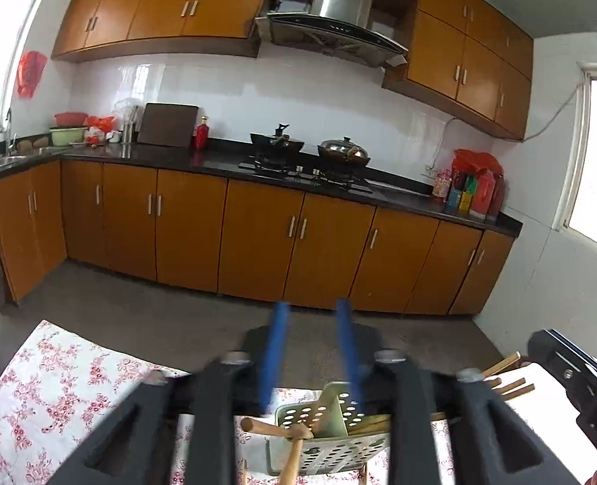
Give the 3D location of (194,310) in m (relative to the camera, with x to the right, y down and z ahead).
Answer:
(-0.582, 0.376, 1.382)

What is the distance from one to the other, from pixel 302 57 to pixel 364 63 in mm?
419

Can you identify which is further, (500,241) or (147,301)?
(500,241)

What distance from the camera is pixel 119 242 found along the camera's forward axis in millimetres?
1314

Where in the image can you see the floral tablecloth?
(61, 396)

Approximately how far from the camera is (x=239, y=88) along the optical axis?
1.54 meters

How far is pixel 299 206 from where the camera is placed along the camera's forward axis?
1.30 meters

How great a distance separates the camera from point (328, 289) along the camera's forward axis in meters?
1.51

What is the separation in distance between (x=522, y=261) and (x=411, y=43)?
160.5 centimetres

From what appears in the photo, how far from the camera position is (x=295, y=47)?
4.703ft

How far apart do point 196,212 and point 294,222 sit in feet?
1.64

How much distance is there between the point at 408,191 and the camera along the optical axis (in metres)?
1.83

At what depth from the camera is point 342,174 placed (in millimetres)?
1499

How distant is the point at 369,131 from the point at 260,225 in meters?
1.03

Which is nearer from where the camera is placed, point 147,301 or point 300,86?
point 147,301

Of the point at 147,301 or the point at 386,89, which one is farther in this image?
the point at 386,89

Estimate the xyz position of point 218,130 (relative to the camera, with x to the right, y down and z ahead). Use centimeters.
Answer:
(-54.9, -75.1, 164.2)

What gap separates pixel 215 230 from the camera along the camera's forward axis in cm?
132.5
